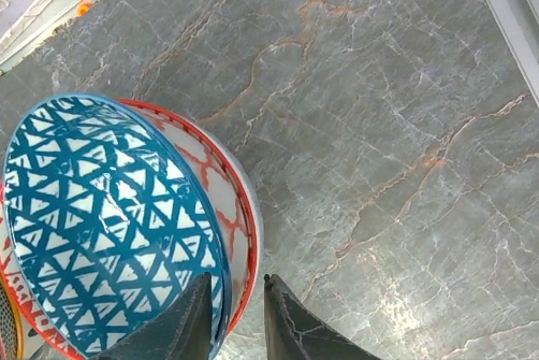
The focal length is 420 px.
How much more forward travel do the fingers need to be level with the red bowl at column 237, row 213? Tell me briefly.
Answer: About 0.027 metres along the axis.
how much distance between gripper fingers and the blue bowl at column 108, row 218
Tell me briefly.
Answer: approx 0.082 metres
